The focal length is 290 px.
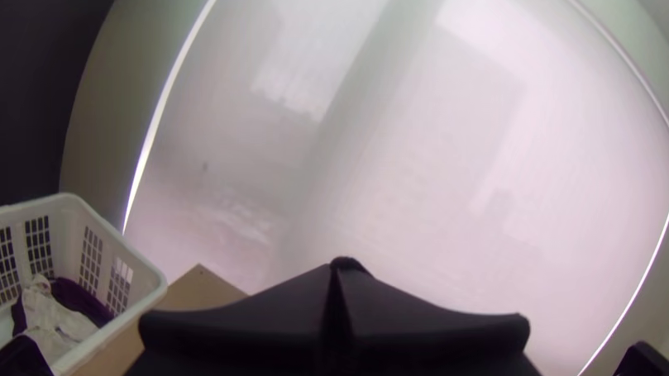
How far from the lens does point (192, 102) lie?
692 millimetres

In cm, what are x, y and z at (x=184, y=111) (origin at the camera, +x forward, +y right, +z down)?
(69.8, -41.6, -21.5)

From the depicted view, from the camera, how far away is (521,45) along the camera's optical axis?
576mm

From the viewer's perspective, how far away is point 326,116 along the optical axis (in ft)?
2.162

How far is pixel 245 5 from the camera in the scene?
0.639m

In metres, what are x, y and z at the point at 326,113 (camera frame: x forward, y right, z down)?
(0.658, -0.019, -0.176)

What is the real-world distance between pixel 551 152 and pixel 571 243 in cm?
29.2

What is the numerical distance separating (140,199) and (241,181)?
0.379 m

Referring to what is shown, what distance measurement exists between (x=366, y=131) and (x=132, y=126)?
0.724 metres

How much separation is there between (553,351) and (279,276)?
1013mm

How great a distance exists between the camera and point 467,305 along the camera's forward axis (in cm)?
68.4

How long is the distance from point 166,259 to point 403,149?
76.1cm

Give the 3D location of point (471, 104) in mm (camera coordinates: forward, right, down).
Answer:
(618, 334, -205)

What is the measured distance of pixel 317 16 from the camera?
626mm

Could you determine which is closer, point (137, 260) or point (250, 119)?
point (137, 260)

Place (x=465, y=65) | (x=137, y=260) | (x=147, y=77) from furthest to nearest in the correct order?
(x=147, y=77)
(x=465, y=65)
(x=137, y=260)

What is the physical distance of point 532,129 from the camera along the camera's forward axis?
0.606 meters

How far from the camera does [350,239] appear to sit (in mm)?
692

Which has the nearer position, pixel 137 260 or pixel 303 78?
pixel 137 260

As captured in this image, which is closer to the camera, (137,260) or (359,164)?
(137,260)

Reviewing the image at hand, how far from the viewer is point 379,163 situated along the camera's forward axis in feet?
2.169

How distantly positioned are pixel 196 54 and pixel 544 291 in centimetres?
124.2

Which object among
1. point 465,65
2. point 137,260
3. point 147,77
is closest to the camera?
point 137,260
